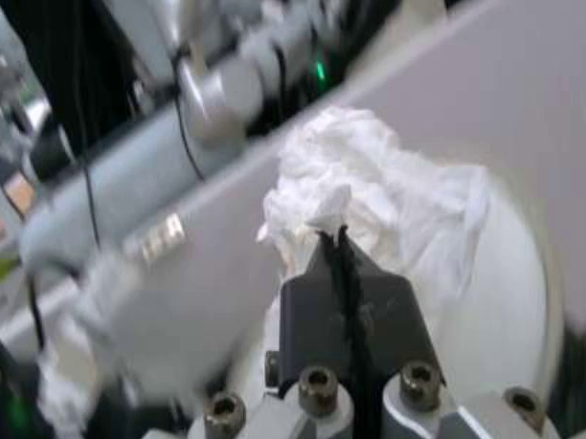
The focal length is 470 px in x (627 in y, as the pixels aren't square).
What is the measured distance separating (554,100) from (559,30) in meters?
0.058

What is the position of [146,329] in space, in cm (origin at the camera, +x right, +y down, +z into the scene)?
(-14.8, 8.4, 47.2)

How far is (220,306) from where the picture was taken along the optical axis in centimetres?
49.2

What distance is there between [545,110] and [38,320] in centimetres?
57.1

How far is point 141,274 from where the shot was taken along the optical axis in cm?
45.8

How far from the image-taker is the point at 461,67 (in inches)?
19.63

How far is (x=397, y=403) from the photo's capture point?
92mm

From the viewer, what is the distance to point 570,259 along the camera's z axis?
613mm

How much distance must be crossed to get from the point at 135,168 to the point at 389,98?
0.490 meters

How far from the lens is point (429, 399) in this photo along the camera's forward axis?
9.0 centimetres

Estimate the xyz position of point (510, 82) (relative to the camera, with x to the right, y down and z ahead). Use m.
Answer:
(0.240, -0.112, 0.521)

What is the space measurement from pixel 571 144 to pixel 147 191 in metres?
0.633

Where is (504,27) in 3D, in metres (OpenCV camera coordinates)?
(0.223, -0.152, 0.503)

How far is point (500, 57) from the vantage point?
0.511m

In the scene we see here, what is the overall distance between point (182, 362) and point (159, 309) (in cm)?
5.9

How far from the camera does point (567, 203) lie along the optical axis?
587 millimetres

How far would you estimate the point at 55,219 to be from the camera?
0.787 metres
